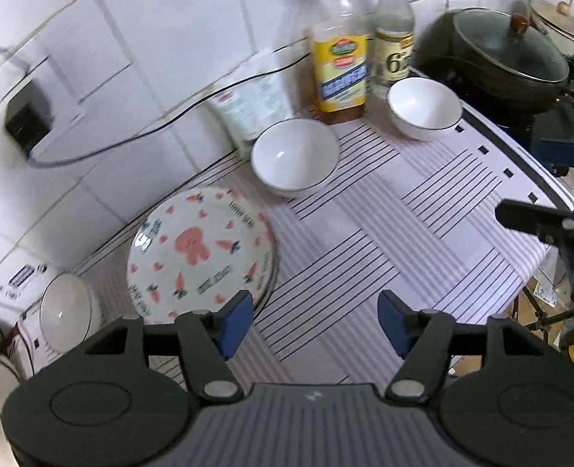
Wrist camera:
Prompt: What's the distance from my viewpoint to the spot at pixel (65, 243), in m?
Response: 0.403

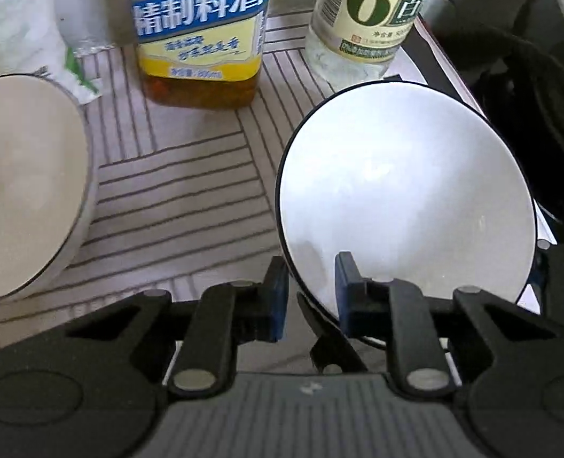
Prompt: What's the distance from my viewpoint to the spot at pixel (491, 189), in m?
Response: 0.185

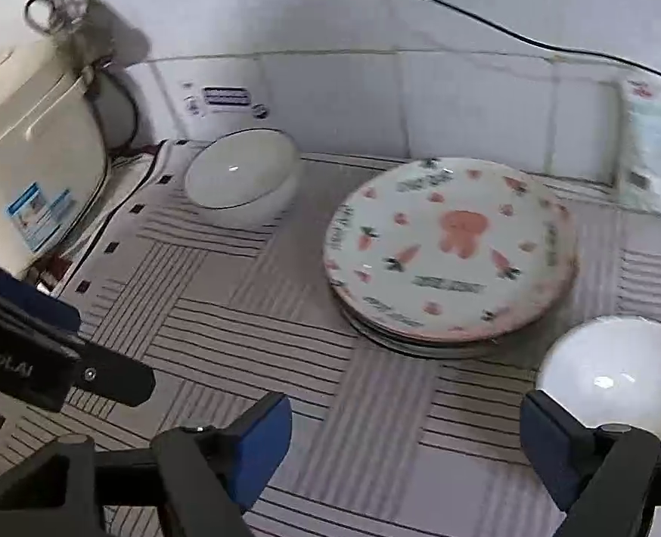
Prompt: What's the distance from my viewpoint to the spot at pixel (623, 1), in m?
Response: 0.371

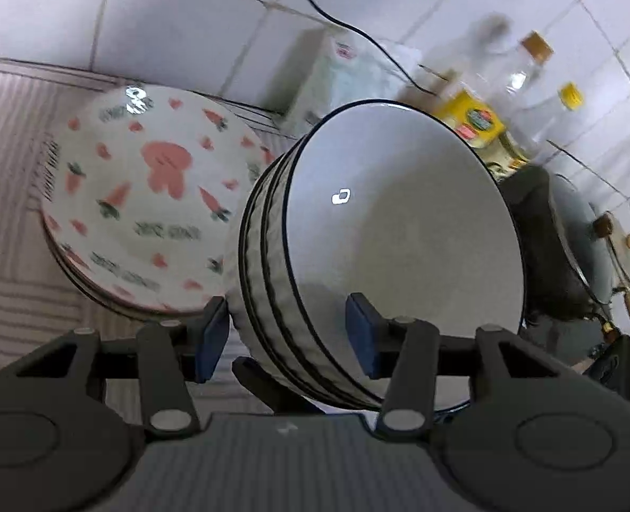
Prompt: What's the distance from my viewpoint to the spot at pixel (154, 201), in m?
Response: 0.319

